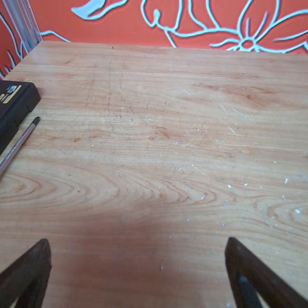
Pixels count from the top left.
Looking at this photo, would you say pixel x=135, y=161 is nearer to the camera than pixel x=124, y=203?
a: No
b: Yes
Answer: a
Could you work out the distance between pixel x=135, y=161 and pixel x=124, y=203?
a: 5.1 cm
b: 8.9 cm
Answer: a
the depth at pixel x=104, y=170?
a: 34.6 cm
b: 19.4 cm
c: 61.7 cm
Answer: b
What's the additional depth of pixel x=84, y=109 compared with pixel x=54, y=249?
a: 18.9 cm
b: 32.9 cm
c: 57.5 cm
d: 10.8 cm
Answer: d
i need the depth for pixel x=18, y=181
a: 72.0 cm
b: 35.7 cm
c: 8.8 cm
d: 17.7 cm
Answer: d
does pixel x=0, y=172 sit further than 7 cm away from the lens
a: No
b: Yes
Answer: b
